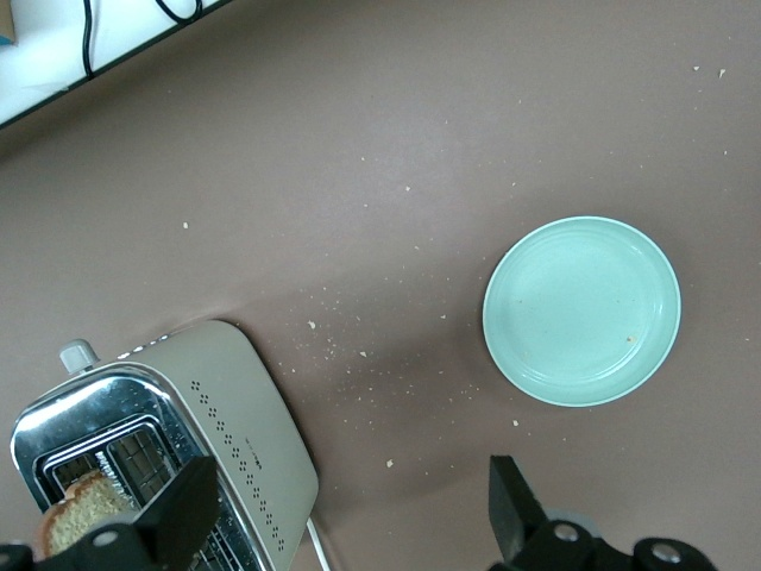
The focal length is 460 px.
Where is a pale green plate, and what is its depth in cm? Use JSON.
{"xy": [583, 303], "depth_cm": 48.3}
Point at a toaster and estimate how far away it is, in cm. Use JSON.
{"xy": [194, 393], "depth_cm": 37.0}
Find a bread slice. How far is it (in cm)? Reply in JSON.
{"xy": [93, 499], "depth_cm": 35.5}
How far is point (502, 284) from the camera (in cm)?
48.2
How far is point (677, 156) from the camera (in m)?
0.459
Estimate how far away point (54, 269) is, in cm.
52.4
